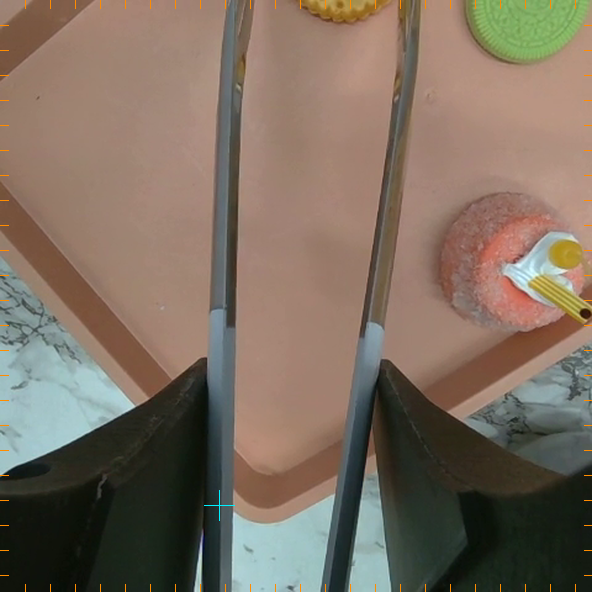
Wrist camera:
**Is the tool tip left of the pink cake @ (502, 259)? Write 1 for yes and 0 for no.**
1

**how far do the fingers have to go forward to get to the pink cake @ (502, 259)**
About 2.2 inches.

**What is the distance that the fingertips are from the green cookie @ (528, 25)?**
About 6.1 inches.

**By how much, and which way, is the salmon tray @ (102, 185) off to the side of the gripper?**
Left 3.2 inches.

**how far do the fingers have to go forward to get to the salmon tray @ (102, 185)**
About 3.8 inches.

